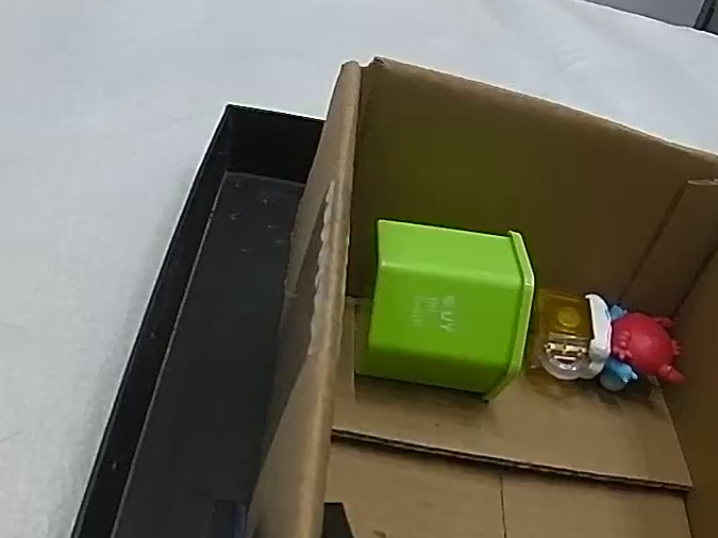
**Question:** Suppose the right side of the image were blacked out. Would the part of the black tray at (185, 304) be hidden?
**Answer:** no

**Question:** For a narrow frame that holds only half the photo, left or right, which half should go in so the part of the black tray at (185, 304) is included?
**Answer:** left

